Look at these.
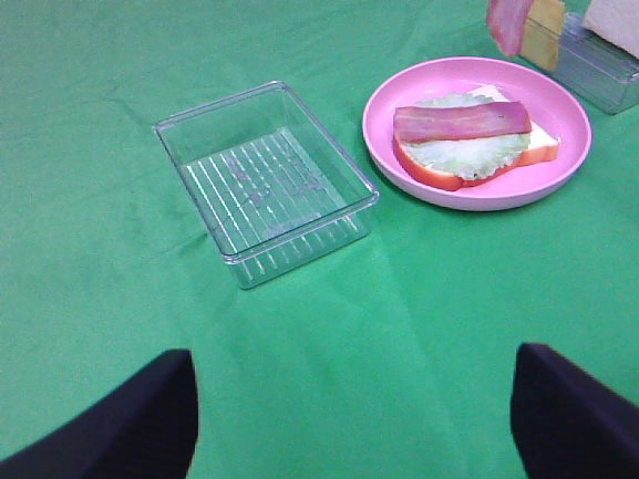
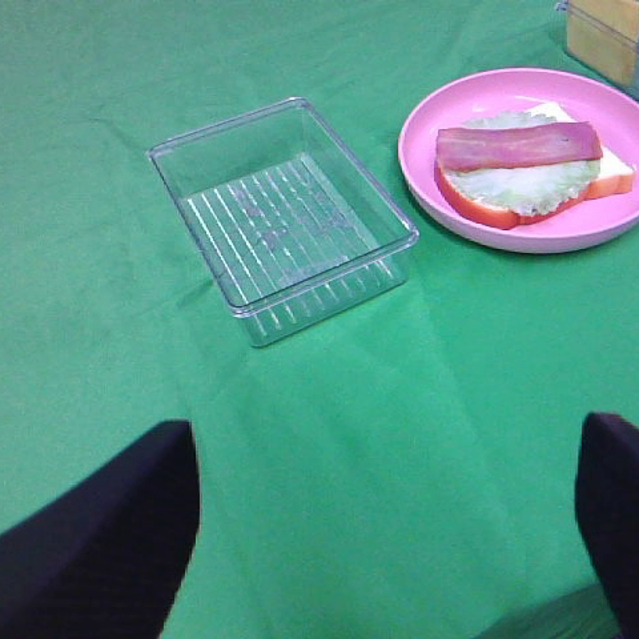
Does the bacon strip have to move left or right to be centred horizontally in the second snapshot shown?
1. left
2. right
1
